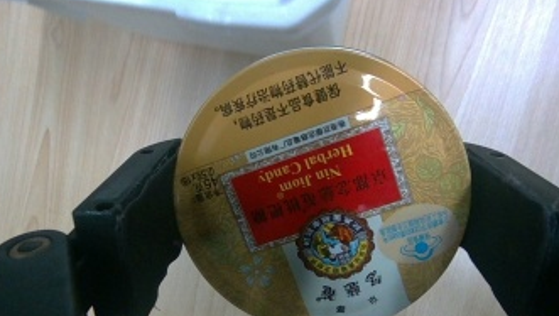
<question>how much further back is the spot at (510, 97) compared to the spot at (314, 315)
No need to be exact.</question>
<answer>Estimated 13 centimetres.</answer>
<question>Give me the range from the camera to the round gold tin at (321, 198). No need to be exact.</question>
<answer>Roughly 8 centimetres.</answer>
<question>How far from the camera would you say the spot at (196, 232) is? No need to be exact.</question>
<answer>Its depth is about 8 centimetres.</answer>
<question>Estimate the distance that separates the spot at (510, 97) and the round gold tin at (321, 198). No need to be exact.</question>
<answer>Approximately 19 centimetres.</answer>
<question>What is the depth value of the spot at (232, 193)? No need to be exact.</question>
<answer>Approximately 8 centimetres.</answer>
